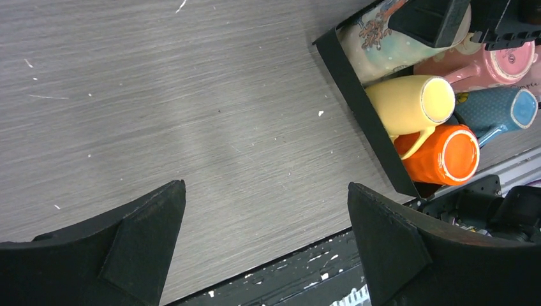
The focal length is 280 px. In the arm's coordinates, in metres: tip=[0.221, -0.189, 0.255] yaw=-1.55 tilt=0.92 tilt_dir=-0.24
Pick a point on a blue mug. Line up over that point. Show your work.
Blue mug: at (496, 111)
Where the gripper would land: (211, 167)
Error right in the picture ≈ 0.373 m
Error up in the picture ≈ 0.080 m
Picture right, in the arm's axes = (cos(yaw), sin(yaw)) = (cos(-1.55), sin(-1.55)) = (0.021, -1.000)
Picture up, in the arm's axes = (-sin(yaw), cos(yaw)) = (1.000, 0.021)
Move = error right × picture right + error up × picture up = 0.373 × (0.021, -1.000) + 0.080 × (1.000, 0.021) = (0.088, -0.371) m
Goal = tip + move = (0.221, -0.189) + (0.088, -0.371) = (0.309, -0.560) m
Distance to move = √(0.088² + (-0.371)²) = 0.381 m
Lined up before moving (within 0.02 m)? 0.381 ≥ 0.02, so no
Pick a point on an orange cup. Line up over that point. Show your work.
Orange cup: at (444, 162)
Where the gripper would land: (211, 167)
Error right in the picture ≈ 0.285 m
Error up in the picture ≈ 0.009 m
Picture right, in the arm's axes = (cos(yaw), sin(yaw)) = (cos(-1.55), sin(-1.55)) = (0.021, -1.000)
Picture up, in the arm's axes = (-sin(yaw), cos(yaw)) = (1.000, 0.021)
Move = error right × picture right + error up × picture up = 0.285 × (0.021, -1.000) + 0.009 × (1.000, 0.021) = (0.015, -0.285) m
Goal = tip + move = (0.221, -0.189) + (0.015, -0.285) = (0.236, -0.474) m
Distance to move = √(0.015² + (-0.285)²) = 0.285 m
Lined up before moving (within 0.02 m)? 0.285 ≥ 0.02, so no
